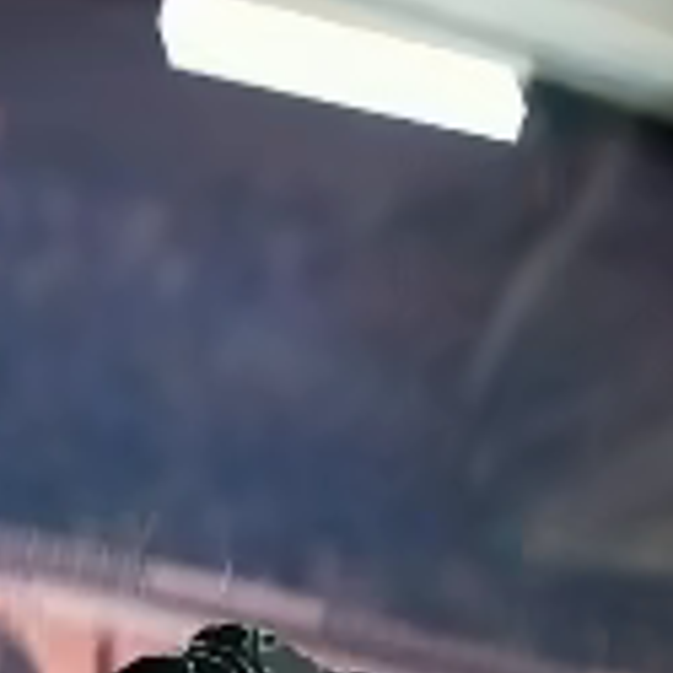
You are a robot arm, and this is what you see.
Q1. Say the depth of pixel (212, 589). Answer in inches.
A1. About 21 inches

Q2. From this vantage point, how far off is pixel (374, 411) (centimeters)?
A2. About 61 centimeters

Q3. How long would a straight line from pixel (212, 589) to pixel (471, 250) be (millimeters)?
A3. About 253 millimeters

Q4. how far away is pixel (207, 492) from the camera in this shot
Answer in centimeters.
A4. About 54 centimeters

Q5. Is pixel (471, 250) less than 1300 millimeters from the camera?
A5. Yes

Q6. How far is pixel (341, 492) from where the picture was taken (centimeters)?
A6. About 58 centimeters

